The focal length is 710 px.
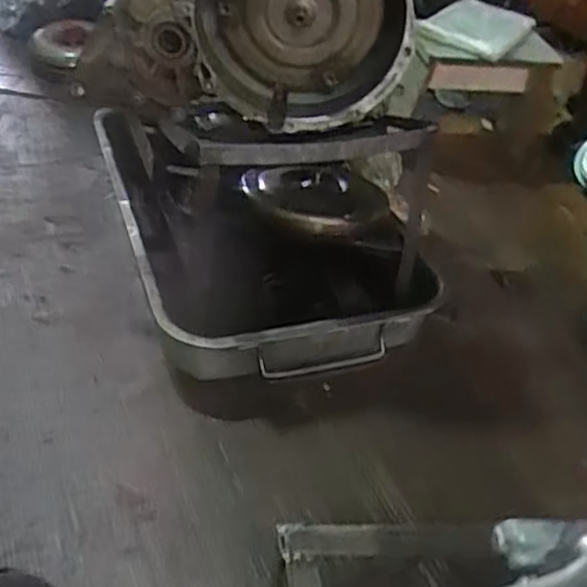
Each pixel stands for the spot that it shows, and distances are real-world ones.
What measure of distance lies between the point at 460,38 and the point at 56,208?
3.502 ft

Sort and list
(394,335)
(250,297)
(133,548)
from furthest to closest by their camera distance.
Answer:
(250,297) → (394,335) → (133,548)

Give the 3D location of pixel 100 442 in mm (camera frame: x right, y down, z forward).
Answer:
(-290, 222, 1073)

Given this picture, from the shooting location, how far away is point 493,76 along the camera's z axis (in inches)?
73.91

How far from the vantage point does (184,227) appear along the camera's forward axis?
131.2 centimetres

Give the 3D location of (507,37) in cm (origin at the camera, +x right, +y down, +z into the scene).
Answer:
(54.6, -65.4, 178.6)

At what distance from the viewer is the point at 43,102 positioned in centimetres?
220.1

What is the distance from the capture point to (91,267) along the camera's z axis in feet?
4.624

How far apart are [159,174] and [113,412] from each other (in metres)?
0.596

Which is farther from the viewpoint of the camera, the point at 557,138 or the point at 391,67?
the point at 557,138

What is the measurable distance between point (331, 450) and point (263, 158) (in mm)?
468

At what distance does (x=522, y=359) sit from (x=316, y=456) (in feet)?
1.281

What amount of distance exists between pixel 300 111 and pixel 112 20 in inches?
14.05

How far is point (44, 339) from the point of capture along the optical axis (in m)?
1.256

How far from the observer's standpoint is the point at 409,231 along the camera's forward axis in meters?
1.269

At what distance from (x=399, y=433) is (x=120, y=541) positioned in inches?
17.73

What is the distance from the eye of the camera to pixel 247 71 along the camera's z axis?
4.167ft

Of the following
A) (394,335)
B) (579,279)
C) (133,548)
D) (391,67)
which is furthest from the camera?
(579,279)

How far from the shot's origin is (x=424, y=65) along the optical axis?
168.8cm

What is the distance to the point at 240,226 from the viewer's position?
1.289 metres

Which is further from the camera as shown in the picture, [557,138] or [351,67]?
[557,138]

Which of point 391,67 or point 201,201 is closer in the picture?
point 391,67

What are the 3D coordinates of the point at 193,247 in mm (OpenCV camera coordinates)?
(-192, -89, 1356)
